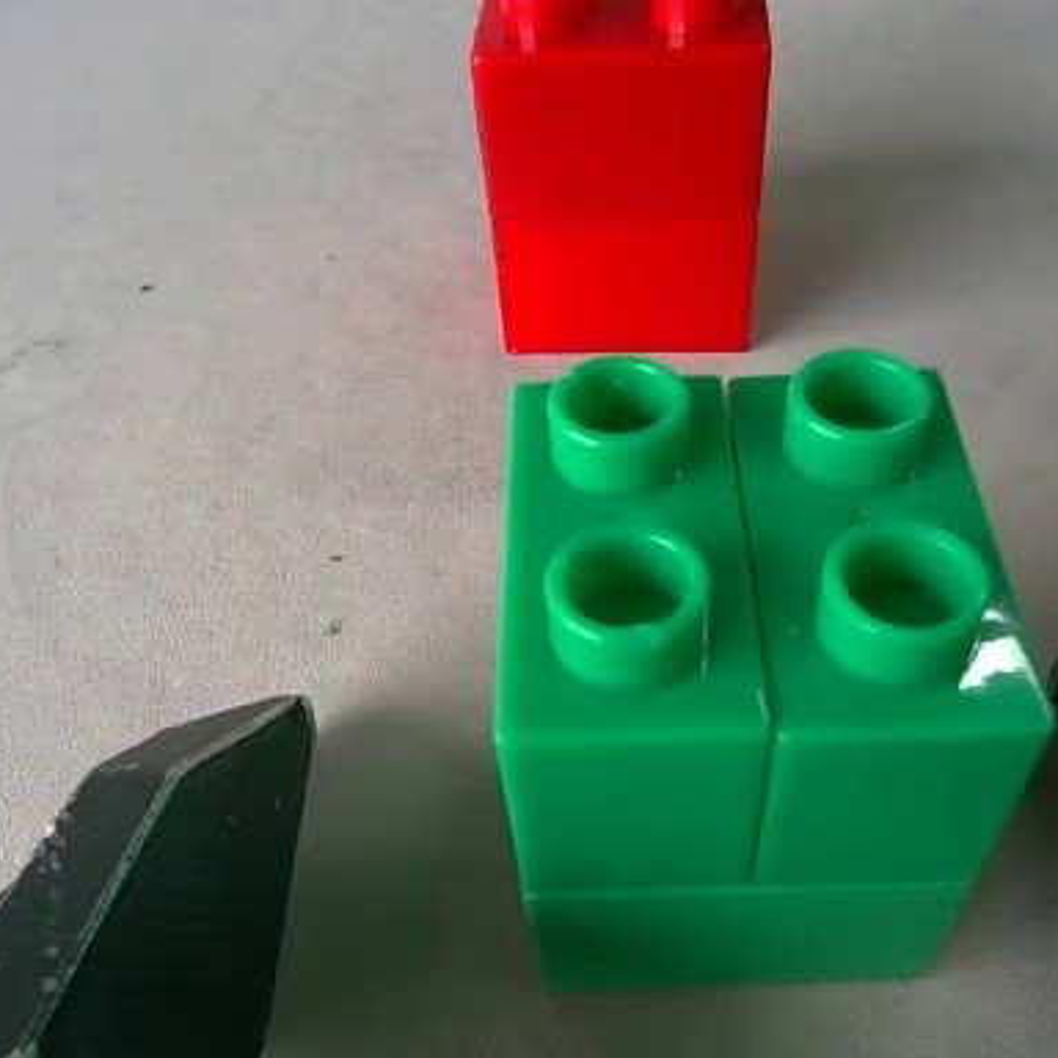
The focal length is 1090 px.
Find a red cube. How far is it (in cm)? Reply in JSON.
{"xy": [624, 108], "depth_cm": 11.0}
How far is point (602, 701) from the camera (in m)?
0.07
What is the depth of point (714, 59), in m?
0.10
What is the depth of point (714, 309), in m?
0.13
